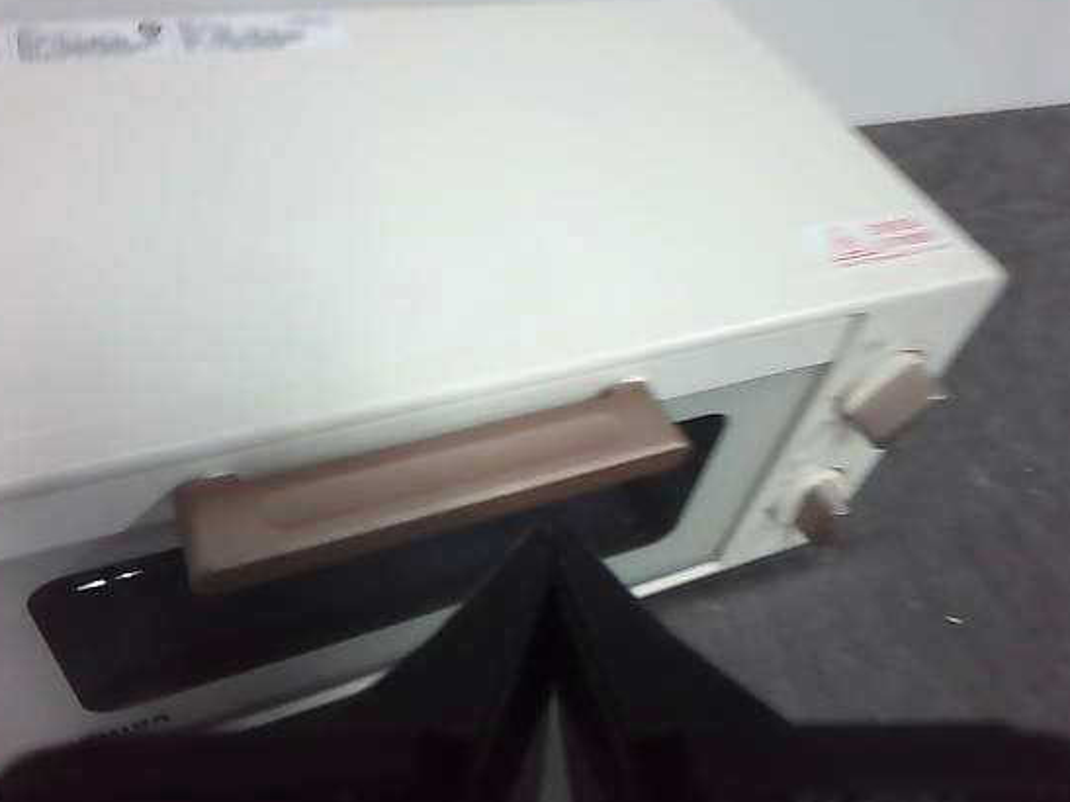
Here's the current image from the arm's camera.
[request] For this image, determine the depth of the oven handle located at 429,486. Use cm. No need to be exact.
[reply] Its depth is about 23cm.
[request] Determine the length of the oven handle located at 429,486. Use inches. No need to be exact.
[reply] I'd say 5in.
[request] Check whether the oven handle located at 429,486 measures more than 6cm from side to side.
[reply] no
